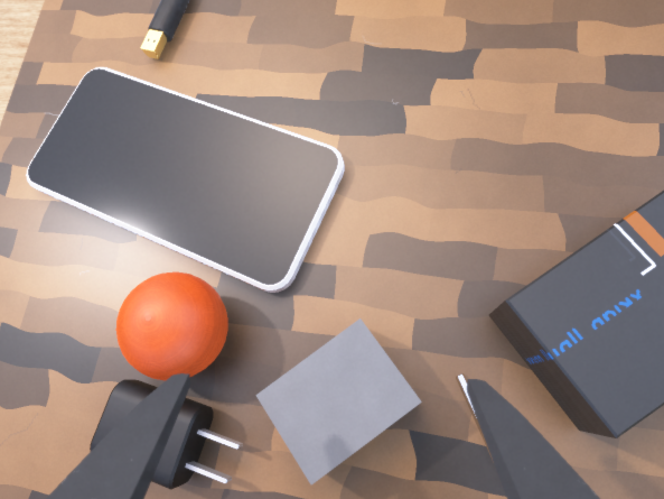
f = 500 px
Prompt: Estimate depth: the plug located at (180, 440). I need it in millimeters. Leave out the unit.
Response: 187

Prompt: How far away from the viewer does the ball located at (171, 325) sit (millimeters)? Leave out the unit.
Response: 180

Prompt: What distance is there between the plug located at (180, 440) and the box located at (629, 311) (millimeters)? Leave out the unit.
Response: 163

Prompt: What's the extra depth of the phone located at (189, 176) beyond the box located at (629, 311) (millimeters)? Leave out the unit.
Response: 67

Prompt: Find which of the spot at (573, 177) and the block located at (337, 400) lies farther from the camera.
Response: spot at (573, 177)

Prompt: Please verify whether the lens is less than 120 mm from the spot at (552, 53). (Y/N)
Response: N

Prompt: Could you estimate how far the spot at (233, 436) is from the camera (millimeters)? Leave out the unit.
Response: 207

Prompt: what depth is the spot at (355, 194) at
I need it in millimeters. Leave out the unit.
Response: 229

